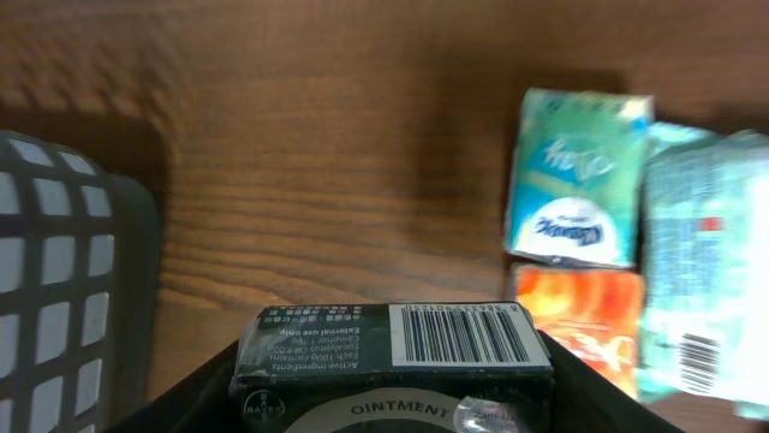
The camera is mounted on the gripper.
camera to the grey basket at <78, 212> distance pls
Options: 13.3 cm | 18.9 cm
18.9 cm
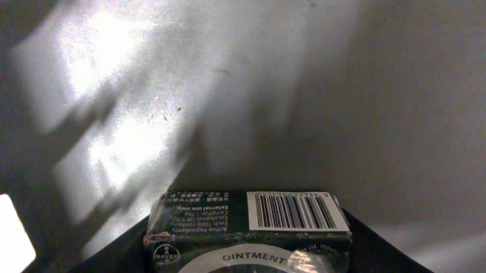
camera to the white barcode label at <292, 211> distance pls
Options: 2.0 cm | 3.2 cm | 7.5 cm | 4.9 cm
7.5 cm
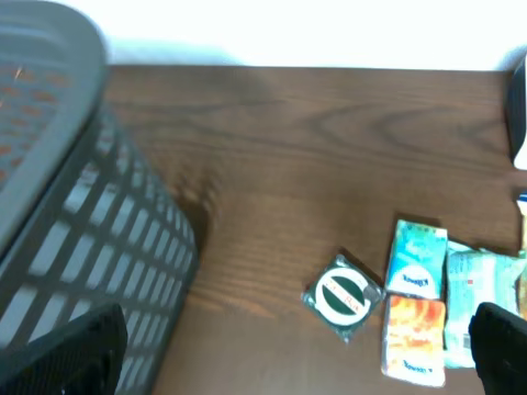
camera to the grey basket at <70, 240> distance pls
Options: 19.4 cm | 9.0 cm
19.4 cm
